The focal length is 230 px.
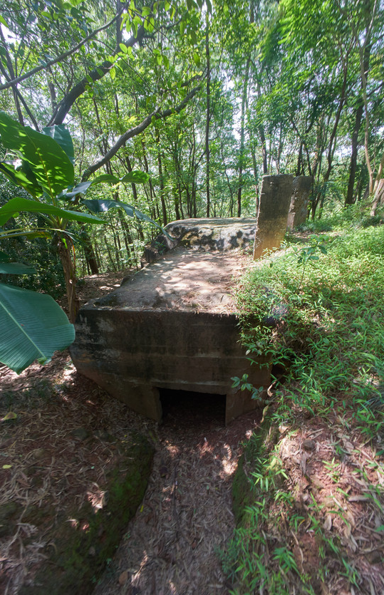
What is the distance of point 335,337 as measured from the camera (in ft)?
6.89

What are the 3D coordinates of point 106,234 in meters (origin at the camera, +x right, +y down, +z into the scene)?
(-2.86, -2.06, 7.81)

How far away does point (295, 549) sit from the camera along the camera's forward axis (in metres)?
1.29

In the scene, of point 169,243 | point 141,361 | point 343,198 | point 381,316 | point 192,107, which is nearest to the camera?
point 381,316

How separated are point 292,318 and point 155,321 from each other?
4.83ft

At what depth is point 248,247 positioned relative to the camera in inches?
199

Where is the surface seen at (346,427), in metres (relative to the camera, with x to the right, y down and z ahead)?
(1.06, 0.90, 1.59)

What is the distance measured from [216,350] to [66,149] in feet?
9.29

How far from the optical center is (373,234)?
367 centimetres

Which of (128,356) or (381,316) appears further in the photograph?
(128,356)

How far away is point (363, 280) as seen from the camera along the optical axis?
8.32ft

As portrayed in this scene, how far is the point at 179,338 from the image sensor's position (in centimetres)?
274

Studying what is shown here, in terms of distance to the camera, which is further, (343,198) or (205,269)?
(343,198)

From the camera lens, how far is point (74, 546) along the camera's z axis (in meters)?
1.71

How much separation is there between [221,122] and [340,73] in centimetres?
477

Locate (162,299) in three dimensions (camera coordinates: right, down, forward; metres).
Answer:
(-0.38, 0.04, 2.99)

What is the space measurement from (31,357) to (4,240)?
3403 mm

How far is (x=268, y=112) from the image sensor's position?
9307mm

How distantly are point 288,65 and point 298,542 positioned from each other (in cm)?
1176

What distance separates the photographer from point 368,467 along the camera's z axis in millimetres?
1353

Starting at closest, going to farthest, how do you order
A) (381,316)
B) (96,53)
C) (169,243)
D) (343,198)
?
(381,316)
(96,53)
(169,243)
(343,198)

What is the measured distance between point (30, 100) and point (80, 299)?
8274 mm

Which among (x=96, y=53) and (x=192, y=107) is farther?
(x=192, y=107)
